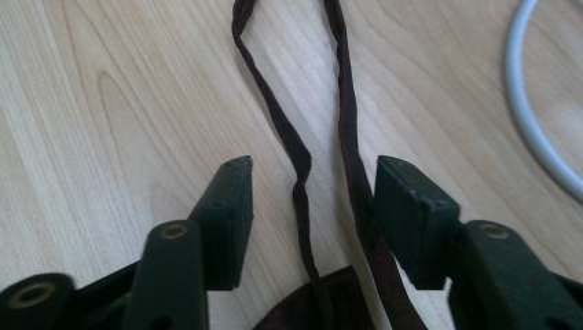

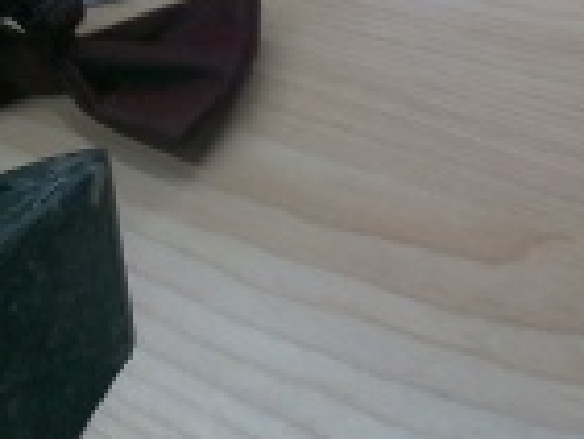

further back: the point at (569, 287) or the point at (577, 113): point at (577, 113)
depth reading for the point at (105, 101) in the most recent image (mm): 258
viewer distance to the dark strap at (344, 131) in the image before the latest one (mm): 123
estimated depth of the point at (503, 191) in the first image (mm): 118
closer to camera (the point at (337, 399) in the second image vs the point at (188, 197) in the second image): point at (337, 399) in the second image
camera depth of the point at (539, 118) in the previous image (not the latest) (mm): 122
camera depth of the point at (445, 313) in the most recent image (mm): 202
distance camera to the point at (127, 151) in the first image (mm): 128
